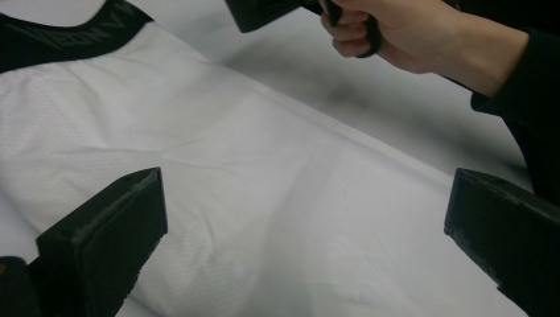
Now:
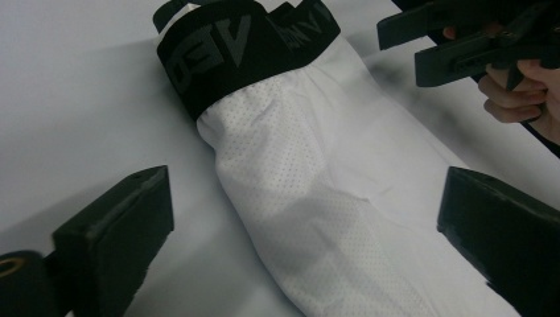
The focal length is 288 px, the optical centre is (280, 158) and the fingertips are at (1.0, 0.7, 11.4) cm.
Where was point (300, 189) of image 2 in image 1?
[50, 153]
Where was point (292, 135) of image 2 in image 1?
[44, 113]
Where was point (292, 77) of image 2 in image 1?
[51, 68]
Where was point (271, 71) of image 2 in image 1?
[6, 67]
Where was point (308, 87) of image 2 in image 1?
[86, 74]
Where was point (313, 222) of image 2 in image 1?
[63, 176]
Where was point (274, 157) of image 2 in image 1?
[11, 132]
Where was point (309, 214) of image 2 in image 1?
[57, 170]
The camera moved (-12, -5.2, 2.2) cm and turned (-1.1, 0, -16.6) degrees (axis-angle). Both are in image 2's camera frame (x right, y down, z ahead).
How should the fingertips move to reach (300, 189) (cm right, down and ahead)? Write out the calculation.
Match in image 1: (50, 153)
Lens distortion: small
With the camera's turn undone = (50, 153) rotated by (1.1, 0, 16.6) degrees = (61, 82)
Shift in x = 61 - 300 = -239 px
Pixels from centre = 61 - 280 = -219 px
Depth = (focal length * move right - pixels from centre * move ahead) / shift = (288 * (-12) - (-219) * 2.2) / (-239) = (-3456 - (-481.8)) / (-239) = -2974.2 / (-239) = 12.4 cm
Right of the camera = (x - centre x) * depth / focal length = (300 - 280) * 12.4 / 288 = 0.9 cm
Down from the camera = (y - centre y) * depth / focal length = (189 - 158) * 12.4 / 288 = 1.3 cm
Offset = (right, down, depth) - fingertips = (0.9, 1.3, 12.4) - (1.0, 0.7, 11.4) = (-0.1, 0.6, 1.0) cm
If I closed now, would that point be between the fingertips? maybe
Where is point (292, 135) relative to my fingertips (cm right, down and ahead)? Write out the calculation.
Match in image 1: (44, 113)
Lens distortion: small
With the camera's turn undone = (44, 113) rotated by (1.1, 0, 16.6) degrees = (66, 41)
Shift in x = 66 - 292 = -226 px
Pixels from centre = 66 - 280 = -214 px
Depth = (focal length * move right - pixels from centre * move ahead) / shift = (288 * (-12) - (-214) * 2.2) / (-226) = (-3456 - (-470.8)) / (-226) = -2985.2 / (-226) = 13.2 cm
Right of the camera = (x - centre x) * depth / focal length = (292 - 280) * 13.2 / 288 = 0.5 cm
Down from the camera = (y - centre y) * depth / focal length = (135 - 158) * 13.2 / 288 = -1.1 cm
Offset = (right, down, depth) - fingertips = (0.5, -1.1, 13.2) - (1.0, 0.7, 11.4) = (-0.5, -1.8, 1.8) cm
If I closed now, would that point be between the fingertips? no
